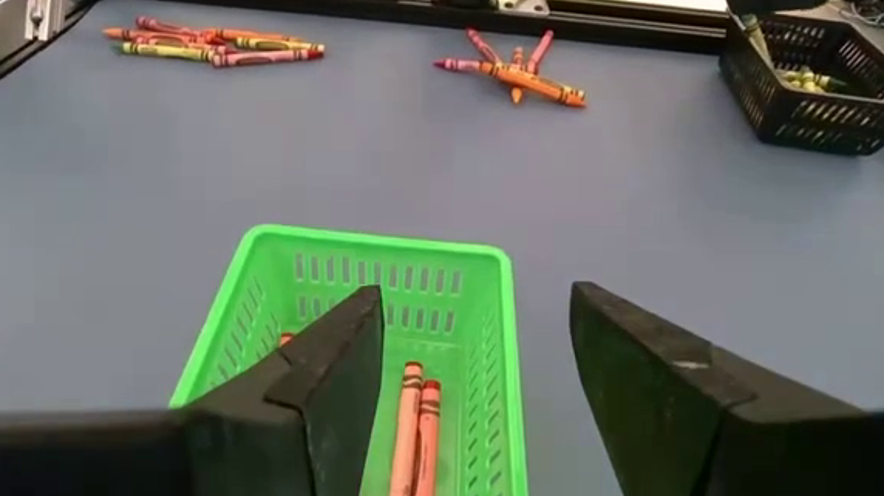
Please report the left/right offset of the green basket at (x=258, y=320) from the gripper.
a) right by 8 centimeters b) left by 8 centimeters
b)
Estimate how far from the lens the green basket at (x=258, y=320) is.
a) 21 centimeters b) 2 centimeters c) 5 centimeters d) 10 centimeters
a)
Vertical offset of the green basket at (x=258, y=320) w.r.t. gripper axis, end-effector frame.
a) down by 5 centimeters b) up by 5 centimeters
a)
